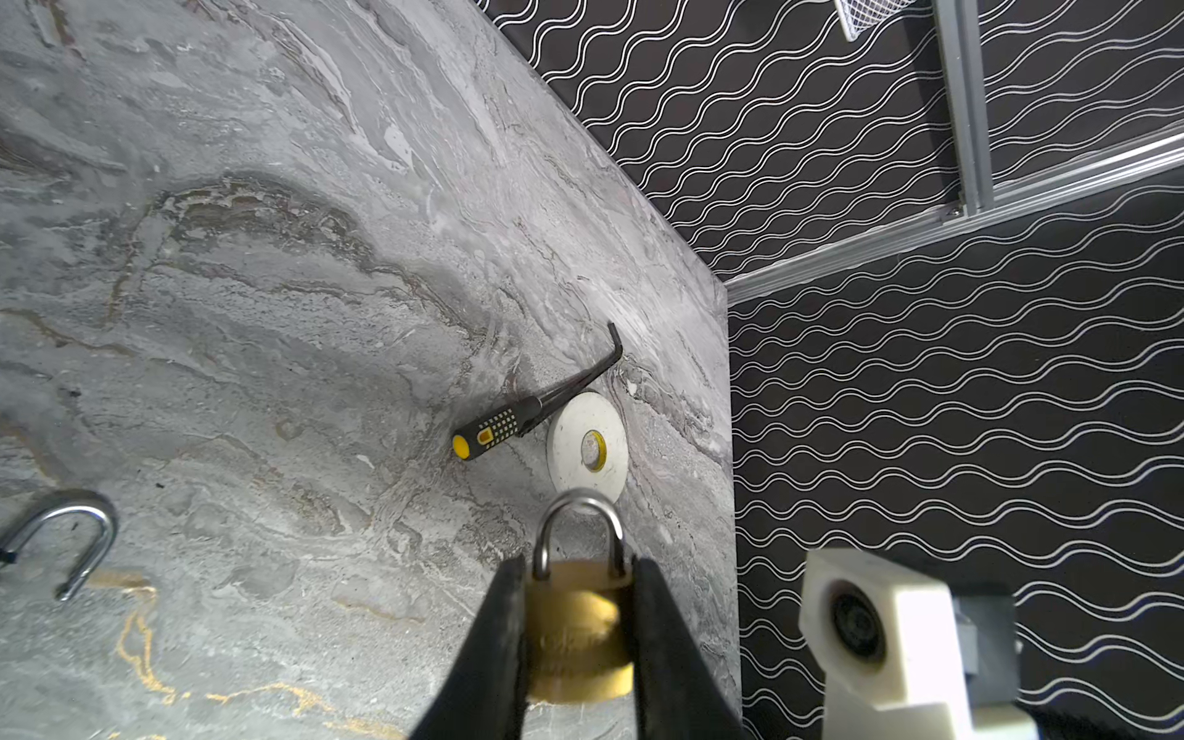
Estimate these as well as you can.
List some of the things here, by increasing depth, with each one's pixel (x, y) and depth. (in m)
1. metal U-shaped hook: [541, 554]; 0.088 m
2. white camera: [903, 655]; 0.106 m
3. black yellow hex key: [520, 417]; 0.364 m
4. white tape roll: [587, 447]; 0.446 m

